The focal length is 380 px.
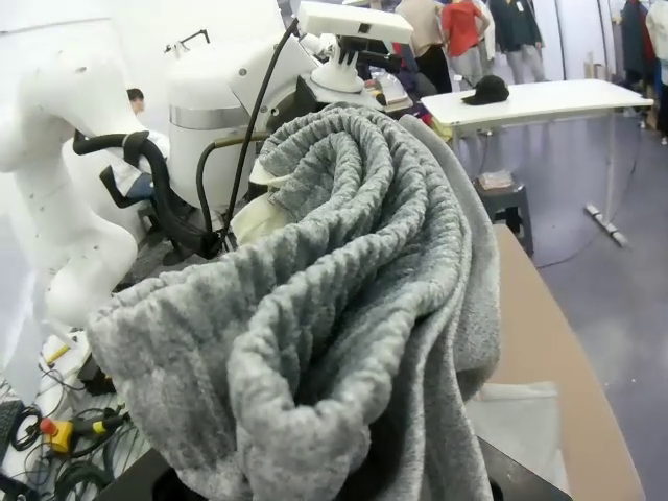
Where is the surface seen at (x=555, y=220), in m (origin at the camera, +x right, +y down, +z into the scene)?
(1.412, -0.259, 2.121)

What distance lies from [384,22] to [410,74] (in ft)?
12.326

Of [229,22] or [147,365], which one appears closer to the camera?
[147,365]

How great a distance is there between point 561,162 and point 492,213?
4.988 ft

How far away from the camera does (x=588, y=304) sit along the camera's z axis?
1.531 m

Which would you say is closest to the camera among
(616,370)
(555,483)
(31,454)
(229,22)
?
(555,483)

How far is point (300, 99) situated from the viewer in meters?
0.263

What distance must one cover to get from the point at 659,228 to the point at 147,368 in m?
2.655

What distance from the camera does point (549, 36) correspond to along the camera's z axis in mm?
4401

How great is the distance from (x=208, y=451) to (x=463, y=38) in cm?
393.9

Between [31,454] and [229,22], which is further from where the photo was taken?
[229,22]

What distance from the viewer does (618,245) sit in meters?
1.751

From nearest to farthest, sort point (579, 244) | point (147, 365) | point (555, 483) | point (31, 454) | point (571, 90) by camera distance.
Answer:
point (147, 365) < point (555, 483) < point (31, 454) < point (571, 90) < point (579, 244)

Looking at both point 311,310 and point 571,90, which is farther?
point 571,90

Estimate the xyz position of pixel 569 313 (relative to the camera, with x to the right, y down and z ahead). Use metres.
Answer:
(1.106, 0.245, 1.533)

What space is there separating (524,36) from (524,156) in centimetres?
158.8

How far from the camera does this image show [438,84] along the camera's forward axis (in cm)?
356.9

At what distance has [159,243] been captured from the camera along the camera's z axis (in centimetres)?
350.2

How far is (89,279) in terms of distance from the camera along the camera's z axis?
0.620 m

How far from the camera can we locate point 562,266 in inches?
70.54

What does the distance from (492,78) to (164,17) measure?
137.13 inches

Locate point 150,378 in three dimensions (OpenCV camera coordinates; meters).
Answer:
(-0.038, 0.024, 0.071)

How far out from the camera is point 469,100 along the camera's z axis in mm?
1619
